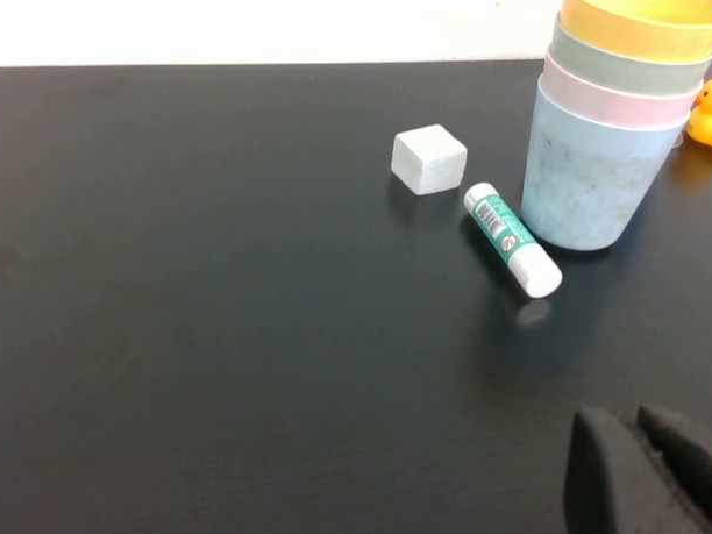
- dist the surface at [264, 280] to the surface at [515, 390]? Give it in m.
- 0.146 meters
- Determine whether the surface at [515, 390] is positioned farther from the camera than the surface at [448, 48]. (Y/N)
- N
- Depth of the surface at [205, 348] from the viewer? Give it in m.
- 0.344 meters
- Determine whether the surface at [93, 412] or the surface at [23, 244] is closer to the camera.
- The surface at [93, 412]
